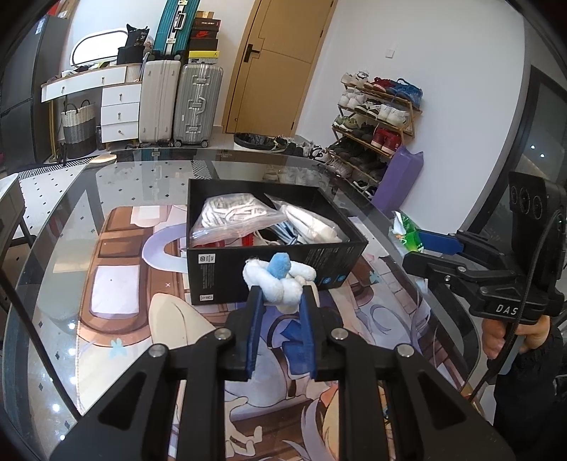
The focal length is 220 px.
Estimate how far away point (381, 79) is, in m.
1.24
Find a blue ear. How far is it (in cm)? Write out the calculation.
Pixel: (280, 265)
Opposite edges: (273, 276), (286, 253)
Size in the image = √((286 - 273)² + (276 - 253)²) = 26 px
True size ≈ 1.6 cm
Distance from the camera = focal length · true size / size in the image = 220 · 1.6 / 26 = 13.5 cm
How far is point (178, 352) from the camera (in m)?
0.07
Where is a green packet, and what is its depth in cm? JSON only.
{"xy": [404, 228], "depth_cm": 17.7}
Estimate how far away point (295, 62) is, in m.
1.91
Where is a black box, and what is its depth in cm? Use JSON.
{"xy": [215, 269], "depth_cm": 16.6}
